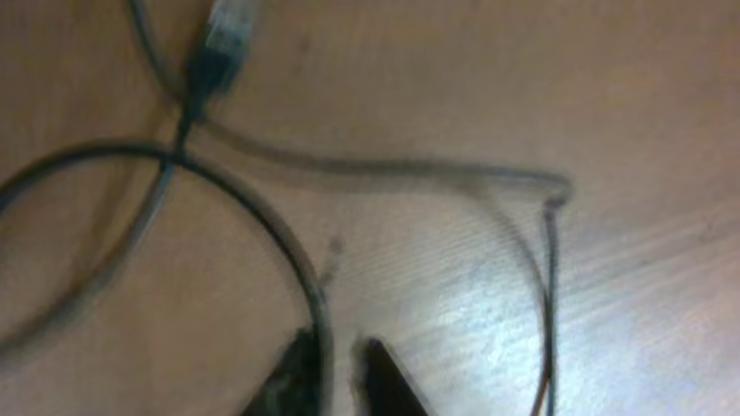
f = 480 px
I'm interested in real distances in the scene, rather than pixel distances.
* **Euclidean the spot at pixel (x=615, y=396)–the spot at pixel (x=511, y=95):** 14.9 centimeters
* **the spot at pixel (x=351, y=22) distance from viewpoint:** 16.5 centimeters
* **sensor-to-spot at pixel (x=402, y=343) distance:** 17.8 centimeters
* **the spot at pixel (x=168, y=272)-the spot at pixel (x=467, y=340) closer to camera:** the spot at pixel (x=168, y=272)
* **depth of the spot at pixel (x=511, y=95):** 19.6 centimeters
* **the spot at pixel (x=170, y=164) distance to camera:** 14.1 centimeters
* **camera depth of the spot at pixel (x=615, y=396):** 22.8 centimeters
